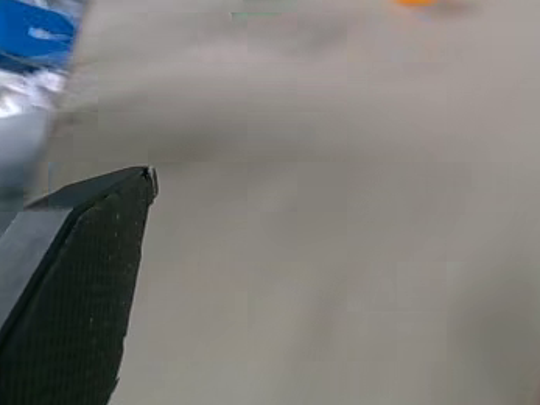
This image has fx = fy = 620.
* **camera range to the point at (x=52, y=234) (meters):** 0.075
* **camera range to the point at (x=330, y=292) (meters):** 0.243
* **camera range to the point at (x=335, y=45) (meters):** 0.442
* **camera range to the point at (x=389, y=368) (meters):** 0.210
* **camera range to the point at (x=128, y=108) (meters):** 0.387
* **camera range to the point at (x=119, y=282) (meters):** 0.089
